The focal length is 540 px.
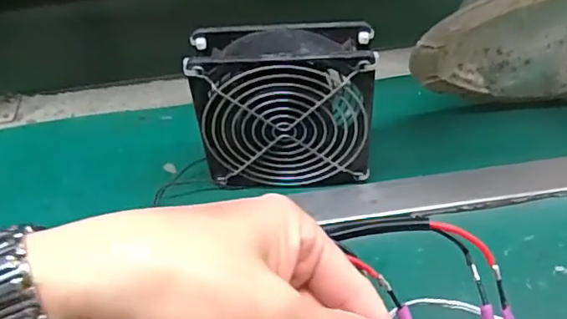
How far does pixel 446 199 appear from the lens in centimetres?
39.7

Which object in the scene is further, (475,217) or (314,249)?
(475,217)

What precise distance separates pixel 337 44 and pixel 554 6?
0.654 feet

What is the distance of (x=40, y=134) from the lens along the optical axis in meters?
0.483

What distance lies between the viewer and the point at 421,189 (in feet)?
1.327

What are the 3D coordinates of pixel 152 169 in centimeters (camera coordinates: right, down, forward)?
(-10.7, 0.9, 44.0)

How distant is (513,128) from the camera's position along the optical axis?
18.22 inches

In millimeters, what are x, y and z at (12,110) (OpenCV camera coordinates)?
(-254, -46, 505)

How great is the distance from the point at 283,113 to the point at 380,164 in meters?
0.121

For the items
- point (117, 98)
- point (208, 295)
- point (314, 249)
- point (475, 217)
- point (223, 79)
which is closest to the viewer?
point (208, 295)

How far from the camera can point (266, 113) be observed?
0.363 metres

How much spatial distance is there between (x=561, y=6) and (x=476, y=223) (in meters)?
0.189

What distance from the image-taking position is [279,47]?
0.342 metres

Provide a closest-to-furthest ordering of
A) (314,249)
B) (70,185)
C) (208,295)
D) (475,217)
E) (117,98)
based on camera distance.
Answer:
(208,295) → (314,249) → (475,217) → (70,185) → (117,98)

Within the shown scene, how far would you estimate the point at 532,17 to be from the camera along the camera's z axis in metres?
0.432

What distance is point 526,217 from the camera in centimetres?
39.2

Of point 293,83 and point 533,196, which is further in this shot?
point 533,196

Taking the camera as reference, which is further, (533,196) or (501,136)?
(501,136)

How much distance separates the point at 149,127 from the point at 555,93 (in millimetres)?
347

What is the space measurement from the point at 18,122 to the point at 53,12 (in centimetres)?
21.9

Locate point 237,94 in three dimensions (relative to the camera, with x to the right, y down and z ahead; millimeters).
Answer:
(-30, -42, 350)

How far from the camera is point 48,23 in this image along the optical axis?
65.3 cm

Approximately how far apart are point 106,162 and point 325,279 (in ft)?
0.996
